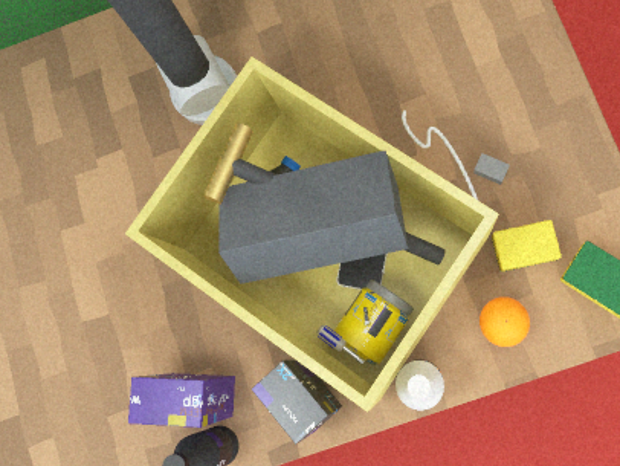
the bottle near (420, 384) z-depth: 44.3 inches
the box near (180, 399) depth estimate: 44.8 inches
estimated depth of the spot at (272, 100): 50.8 inches
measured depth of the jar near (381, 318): 47.7 inches
